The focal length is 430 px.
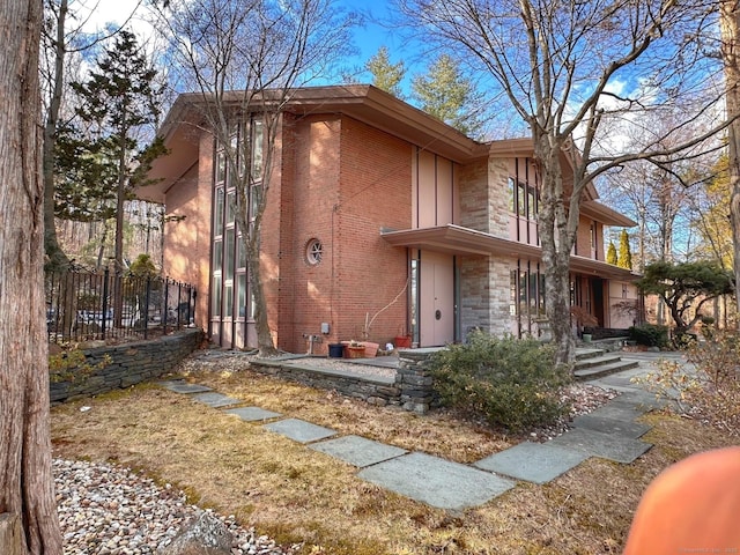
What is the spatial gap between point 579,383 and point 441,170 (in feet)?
24.4

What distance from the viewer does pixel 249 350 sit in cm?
1090

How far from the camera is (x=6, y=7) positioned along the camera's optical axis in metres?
1.84

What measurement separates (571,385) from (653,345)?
10.9 meters

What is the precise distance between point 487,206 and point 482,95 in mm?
4738

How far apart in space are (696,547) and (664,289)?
17.4m

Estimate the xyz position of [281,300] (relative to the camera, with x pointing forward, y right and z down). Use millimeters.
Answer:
(10539, -2186, 557)

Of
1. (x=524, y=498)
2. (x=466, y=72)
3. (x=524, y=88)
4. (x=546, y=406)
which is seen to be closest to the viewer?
(x=524, y=498)

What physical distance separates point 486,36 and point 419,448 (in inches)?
268

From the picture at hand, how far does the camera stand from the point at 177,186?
17.6 meters

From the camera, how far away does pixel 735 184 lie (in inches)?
163

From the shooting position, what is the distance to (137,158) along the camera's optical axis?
11.2m

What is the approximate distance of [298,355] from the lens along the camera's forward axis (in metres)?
9.46

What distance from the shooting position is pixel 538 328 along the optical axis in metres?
14.1

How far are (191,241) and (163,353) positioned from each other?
319 inches

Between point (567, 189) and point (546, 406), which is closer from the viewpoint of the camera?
point (546, 406)

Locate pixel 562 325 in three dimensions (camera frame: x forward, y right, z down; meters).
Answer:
(7.73, 3.49, 0.87)

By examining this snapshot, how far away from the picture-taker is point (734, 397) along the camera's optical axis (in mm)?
4672

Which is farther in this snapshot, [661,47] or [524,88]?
[524,88]

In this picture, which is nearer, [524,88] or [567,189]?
[524,88]

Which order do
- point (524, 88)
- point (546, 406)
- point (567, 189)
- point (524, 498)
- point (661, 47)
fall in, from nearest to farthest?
point (524, 498) < point (546, 406) < point (661, 47) < point (524, 88) < point (567, 189)

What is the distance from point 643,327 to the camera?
16.0 metres

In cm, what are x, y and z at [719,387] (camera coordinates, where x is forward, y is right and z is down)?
(498, 409, 129)
